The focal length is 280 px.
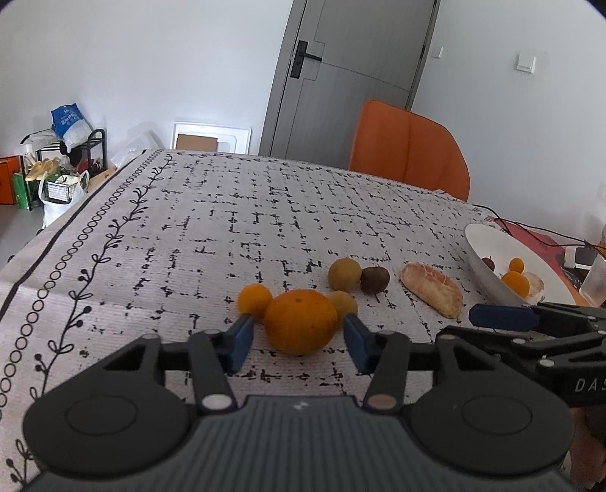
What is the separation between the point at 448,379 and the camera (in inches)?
2.51

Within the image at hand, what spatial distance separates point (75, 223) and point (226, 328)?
0.629ft

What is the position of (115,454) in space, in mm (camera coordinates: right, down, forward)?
(-37, 40, 36)

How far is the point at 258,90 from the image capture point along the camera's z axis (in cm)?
139.4

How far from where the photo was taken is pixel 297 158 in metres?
1.667

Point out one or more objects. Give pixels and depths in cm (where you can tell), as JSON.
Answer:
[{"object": "clear glass", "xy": [597, 281]}, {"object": "big orange", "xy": [300, 322], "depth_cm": 14.2}, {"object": "orange chair", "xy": [409, 147], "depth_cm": 78.5}, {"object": "small orange fruit", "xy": [255, 299], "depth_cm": 17.1}]

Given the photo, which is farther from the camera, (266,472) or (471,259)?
(471,259)

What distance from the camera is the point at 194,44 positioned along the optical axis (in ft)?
3.785

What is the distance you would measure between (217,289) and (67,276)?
12.0 cm

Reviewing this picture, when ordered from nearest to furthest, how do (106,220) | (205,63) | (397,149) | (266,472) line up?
(266,472) → (106,220) → (397,149) → (205,63)

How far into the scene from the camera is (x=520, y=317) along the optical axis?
0.487 feet

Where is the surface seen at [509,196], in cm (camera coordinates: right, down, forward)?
(84.9, -22.8, 89.9)

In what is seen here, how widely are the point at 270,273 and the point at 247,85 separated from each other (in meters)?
1.518

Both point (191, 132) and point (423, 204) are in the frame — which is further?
point (191, 132)

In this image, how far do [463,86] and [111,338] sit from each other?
5.350 ft

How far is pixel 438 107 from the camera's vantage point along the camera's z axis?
4.308 feet

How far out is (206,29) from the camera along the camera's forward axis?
3.660 ft

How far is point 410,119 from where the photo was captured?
771mm
